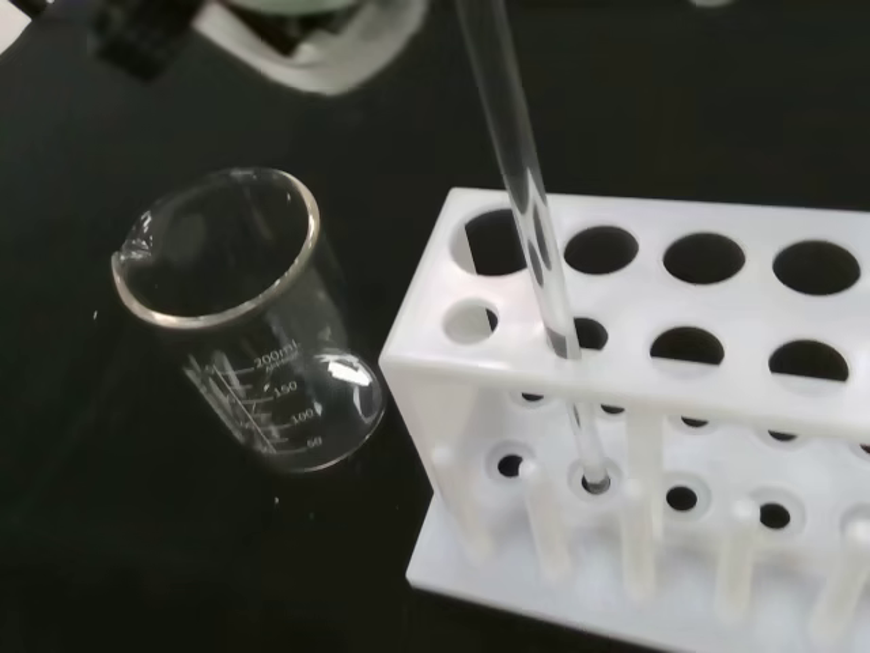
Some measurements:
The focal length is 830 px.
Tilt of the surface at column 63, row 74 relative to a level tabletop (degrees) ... 0°
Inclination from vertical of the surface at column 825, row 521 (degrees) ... 87°
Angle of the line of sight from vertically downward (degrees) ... 40°
